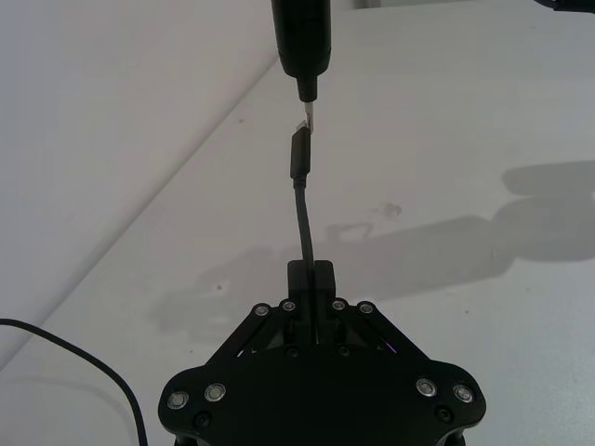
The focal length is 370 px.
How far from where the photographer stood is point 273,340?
0.447ft

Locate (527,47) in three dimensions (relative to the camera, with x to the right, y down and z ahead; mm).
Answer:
(363, -277, 568)

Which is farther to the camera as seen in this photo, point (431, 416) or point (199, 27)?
point (199, 27)

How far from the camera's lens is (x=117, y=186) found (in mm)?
422

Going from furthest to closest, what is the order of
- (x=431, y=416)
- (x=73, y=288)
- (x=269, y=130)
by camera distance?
(x=269, y=130) > (x=73, y=288) > (x=431, y=416)

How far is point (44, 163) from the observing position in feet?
1.113

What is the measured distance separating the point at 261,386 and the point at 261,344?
0.103 feet

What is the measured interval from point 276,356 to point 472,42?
0.688 meters

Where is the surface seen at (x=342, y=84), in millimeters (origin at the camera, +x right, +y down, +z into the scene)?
(73, -223, 579)

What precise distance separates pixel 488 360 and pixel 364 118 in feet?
1.132

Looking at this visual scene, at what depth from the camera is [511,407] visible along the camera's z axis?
234 mm

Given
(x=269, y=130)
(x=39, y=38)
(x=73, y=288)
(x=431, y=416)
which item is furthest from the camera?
(x=269, y=130)

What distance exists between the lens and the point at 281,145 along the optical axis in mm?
490

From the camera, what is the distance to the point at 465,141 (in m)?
0.431

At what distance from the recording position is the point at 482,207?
35.4 cm

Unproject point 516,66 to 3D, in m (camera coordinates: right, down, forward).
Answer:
(0.325, -0.233, 0.535)

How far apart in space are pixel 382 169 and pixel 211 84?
28.3 cm

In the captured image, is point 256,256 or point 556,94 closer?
point 256,256

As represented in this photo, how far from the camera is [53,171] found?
1.146ft

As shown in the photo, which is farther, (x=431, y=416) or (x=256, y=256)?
(x=256, y=256)

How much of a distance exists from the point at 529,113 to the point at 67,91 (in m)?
0.514

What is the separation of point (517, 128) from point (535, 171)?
0.081 m

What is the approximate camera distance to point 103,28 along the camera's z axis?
0.355 meters
